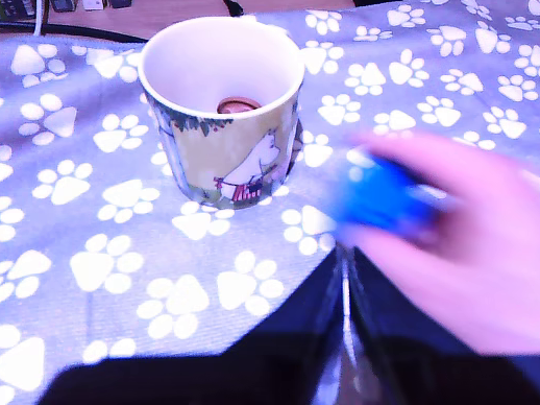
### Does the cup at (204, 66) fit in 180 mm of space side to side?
Yes.

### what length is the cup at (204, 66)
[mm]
Estimated 106 mm.

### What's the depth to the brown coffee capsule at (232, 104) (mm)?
Close to 295 mm.

